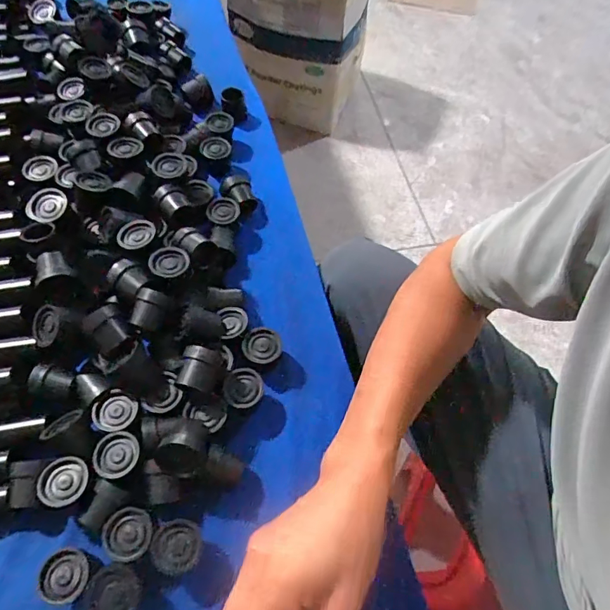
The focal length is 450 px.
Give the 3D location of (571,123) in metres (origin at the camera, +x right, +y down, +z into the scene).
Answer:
(1.067, -0.726, 1.800)

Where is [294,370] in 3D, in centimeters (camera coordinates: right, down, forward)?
(-1.0, 6.2, 42.7)

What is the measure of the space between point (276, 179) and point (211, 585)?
0.43 m

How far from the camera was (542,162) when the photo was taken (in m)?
1.65

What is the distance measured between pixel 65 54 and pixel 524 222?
56.0 cm

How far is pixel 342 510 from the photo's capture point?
11.82 inches

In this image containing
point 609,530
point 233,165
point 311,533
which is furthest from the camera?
point 233,165

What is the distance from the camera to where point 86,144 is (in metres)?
0.46

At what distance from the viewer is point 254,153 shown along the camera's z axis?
565 mm

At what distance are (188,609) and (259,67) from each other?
4.546 ft

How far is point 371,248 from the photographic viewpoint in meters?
0.50

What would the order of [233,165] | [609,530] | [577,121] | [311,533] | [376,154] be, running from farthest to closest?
[577,121] → [376,154] → [233,165] → [609,530] → [311,533]

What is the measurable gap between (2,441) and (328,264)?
13.48 inches

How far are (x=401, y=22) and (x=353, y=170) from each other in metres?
0.86

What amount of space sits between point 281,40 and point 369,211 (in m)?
0.56

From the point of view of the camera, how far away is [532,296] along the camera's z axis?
1.072ft

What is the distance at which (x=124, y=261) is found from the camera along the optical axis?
0.40 m

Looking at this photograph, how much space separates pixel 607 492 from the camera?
1.023ft

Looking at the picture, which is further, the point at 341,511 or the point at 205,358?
the point at 205,358

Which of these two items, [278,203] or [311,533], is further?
[278,203]

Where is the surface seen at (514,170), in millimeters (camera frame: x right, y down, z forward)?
(757, -487, 1620)

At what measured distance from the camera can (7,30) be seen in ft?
1.86

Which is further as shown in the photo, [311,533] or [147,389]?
[147,389]
